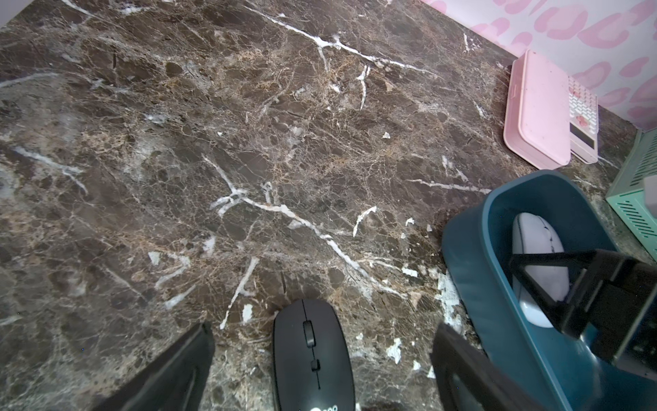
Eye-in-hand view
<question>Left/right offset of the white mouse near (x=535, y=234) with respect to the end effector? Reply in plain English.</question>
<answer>22.7 cm to the right to line up with the white mouse near (x=535, y=234).</answer>
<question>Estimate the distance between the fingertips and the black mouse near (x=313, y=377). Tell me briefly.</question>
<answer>About 9.1 cm from the black mouse near (x=313, y=377).</answer>
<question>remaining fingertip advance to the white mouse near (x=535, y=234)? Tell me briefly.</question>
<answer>Roughly 14.1 cm.</answer>
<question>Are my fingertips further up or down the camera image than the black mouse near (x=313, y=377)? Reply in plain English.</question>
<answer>The fingertips are further up in the camera image.</answer>
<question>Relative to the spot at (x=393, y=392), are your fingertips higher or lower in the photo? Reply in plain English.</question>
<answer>In the photo, the fingertips appear higher than the spot at (x=393, y=392).</answer>
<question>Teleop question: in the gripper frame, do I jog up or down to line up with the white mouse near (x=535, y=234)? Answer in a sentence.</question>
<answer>In the end effector's frame, pointing straight at the white mouse near (x=535, y=234) requires the gripper to move down.</answer>
